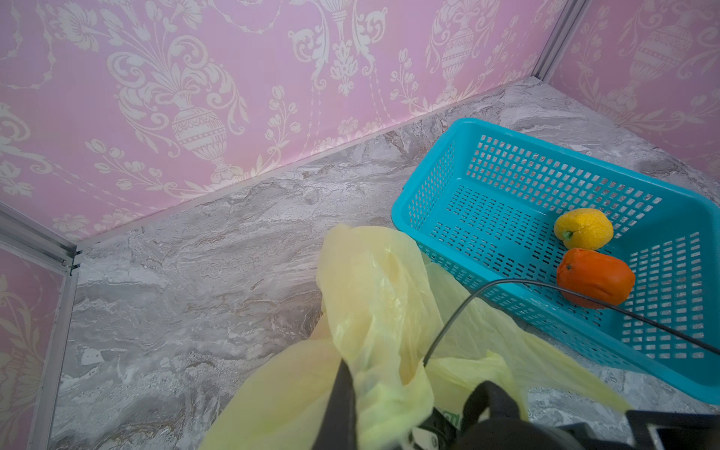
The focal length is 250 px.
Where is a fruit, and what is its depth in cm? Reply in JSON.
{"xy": [598, 275], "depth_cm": 32.8}
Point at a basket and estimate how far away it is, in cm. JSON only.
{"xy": [488, 191], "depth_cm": 48.0}
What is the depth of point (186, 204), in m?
0.506
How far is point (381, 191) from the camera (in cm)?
50.0
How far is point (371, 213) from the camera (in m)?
0.471
